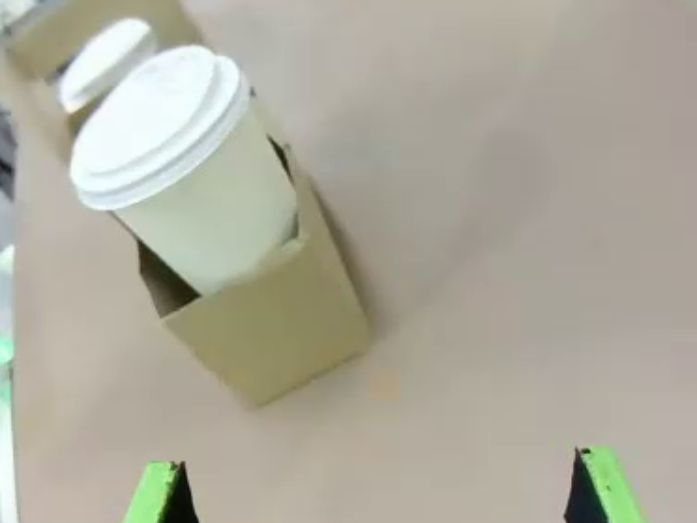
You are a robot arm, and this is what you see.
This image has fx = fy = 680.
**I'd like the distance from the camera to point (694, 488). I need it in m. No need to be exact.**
0.25

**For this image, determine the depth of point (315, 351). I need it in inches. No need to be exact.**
14

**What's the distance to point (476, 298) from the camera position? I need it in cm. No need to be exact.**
36

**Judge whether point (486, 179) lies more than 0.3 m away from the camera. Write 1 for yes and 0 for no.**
1

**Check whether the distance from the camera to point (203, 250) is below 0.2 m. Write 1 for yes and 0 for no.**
0

